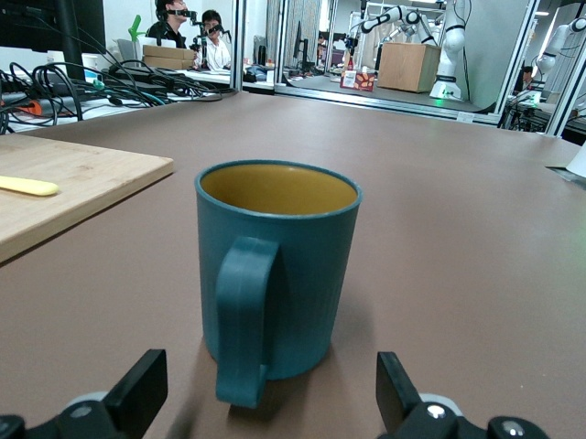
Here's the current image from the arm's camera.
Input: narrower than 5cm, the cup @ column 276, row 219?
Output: no
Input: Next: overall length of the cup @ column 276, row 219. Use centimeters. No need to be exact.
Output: about 12cm
